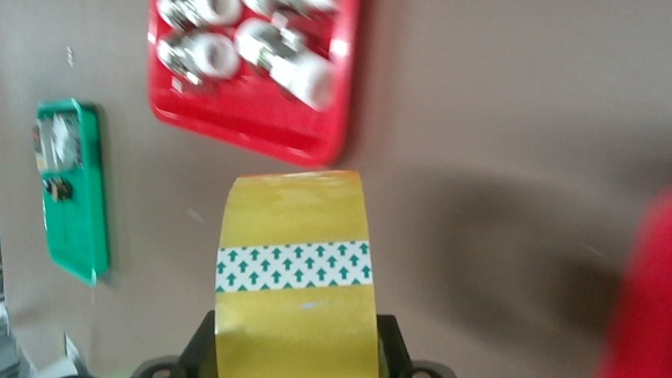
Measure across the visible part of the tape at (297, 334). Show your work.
Actual size: about 4.9 cm
Edges: (216, 315), (373, 309)
Size in pixels = sqrt((373 - 216)^2 + (315 - 309)^2) = 157 px
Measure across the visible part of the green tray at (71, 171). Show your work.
Actual size: about 34.1 cm
Edges: (64, 99), (78, 278)
Size in pixels = sqrt((78 - 64)^2 + (278 - 99)^2) = 180 px
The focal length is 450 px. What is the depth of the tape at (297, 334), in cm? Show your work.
Distance from the camera = focal length * actual size / size in pixels = 450 * 4.9 / 157 = 14.0 cm
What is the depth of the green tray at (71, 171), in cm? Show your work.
Distance from the camera = focal length * actual size / size in pixels = 450 * 34.1 / 180 = 85.2 cm
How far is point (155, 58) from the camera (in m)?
0.553
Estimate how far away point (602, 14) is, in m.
0.252
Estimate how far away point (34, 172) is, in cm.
105.8
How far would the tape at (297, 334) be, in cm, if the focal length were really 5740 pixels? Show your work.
Distance from the camera = focal length * actual size / size in pixels = 5740 * 4.9 / 157 = 179.1 cm
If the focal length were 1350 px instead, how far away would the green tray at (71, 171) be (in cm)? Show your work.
Distance from the camera = focal length * actual size / size in pixels = 1350 * 34.1 / 180 = 255.8 cm
